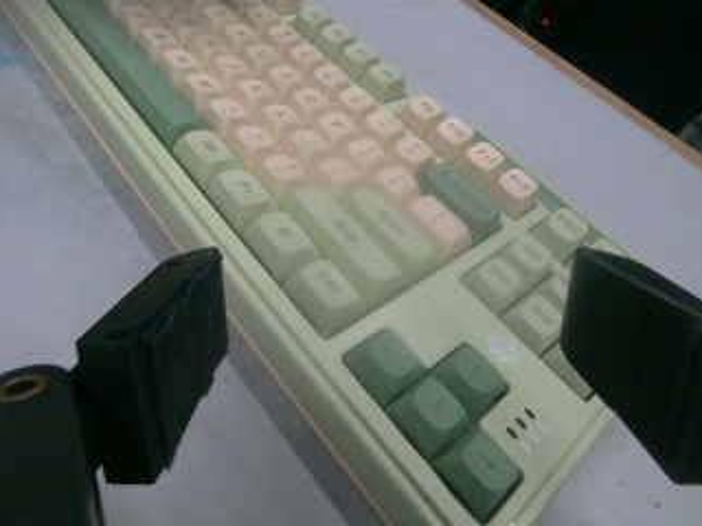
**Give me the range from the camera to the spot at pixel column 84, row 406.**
The camera is 6.4 cm from the spot at pixel column 84, row 406.

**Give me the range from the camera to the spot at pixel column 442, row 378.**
The camera is 14.1 cm from the spot at pixel column 442, row 378.

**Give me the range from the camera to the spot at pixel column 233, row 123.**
The camera is 18.5 cm from the spot at pixel column 233, row 123.

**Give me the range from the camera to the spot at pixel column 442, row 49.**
The camera is 37.4 cm from the spot at pixel column 442, row 49.

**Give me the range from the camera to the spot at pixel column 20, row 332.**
The camera is 14.0 cm from the spot at pixel column 20, row 332.

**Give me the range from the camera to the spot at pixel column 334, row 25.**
The camera is 24.7 cm from the spot at pixel column 334, row 25.

